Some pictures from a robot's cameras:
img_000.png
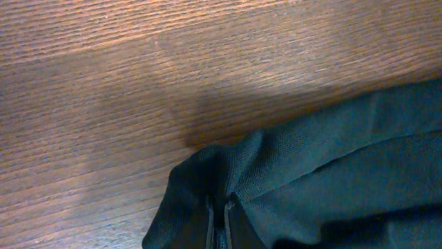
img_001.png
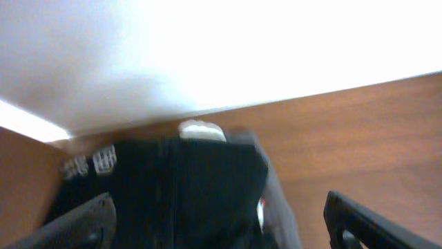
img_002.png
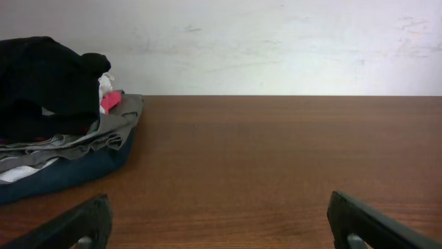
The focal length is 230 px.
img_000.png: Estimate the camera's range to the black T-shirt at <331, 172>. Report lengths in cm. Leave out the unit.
15.2
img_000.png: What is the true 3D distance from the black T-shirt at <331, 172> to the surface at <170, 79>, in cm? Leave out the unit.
12.3
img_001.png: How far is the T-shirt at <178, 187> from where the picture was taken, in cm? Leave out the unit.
25.2
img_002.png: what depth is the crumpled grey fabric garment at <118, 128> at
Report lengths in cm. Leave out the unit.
34.2
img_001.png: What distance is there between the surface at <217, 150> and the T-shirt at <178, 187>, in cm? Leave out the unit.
6.2
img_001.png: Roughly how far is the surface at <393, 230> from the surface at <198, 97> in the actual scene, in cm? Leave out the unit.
35.9
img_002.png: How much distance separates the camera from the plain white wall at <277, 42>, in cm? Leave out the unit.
56.3
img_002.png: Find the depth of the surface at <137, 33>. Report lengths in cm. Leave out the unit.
54.1
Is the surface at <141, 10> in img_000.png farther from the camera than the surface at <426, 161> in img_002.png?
No.
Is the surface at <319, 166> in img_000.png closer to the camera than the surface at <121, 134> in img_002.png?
Yes.
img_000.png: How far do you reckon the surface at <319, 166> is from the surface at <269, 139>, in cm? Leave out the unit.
4.4
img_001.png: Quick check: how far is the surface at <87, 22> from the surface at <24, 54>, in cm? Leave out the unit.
10.4
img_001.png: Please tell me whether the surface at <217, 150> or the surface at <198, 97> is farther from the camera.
surface at <198, 97>
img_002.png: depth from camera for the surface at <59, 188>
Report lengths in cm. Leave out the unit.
30.3
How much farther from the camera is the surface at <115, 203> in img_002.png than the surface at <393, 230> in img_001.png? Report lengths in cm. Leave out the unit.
23.6
